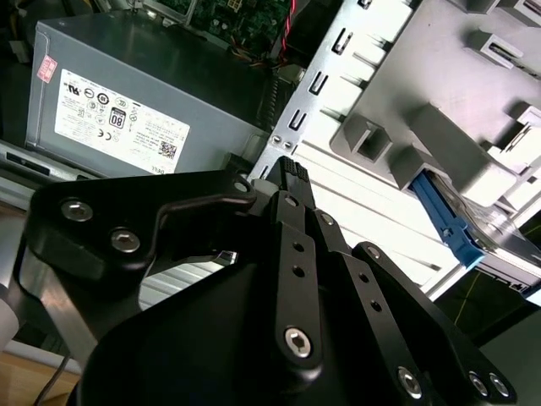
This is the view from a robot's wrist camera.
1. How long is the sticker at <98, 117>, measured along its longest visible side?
about 77 millimetres
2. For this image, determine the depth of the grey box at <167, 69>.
about 207 millimetres
